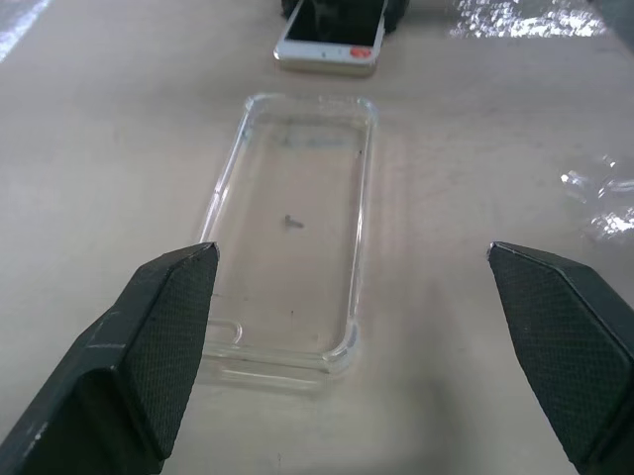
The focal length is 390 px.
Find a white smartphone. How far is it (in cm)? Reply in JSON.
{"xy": [327, 39], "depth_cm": 21.3}
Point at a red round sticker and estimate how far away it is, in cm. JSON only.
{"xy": [355, 51], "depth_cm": 20.7}
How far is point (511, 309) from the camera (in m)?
0.09
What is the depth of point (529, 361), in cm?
8.2
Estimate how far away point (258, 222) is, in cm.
15.0
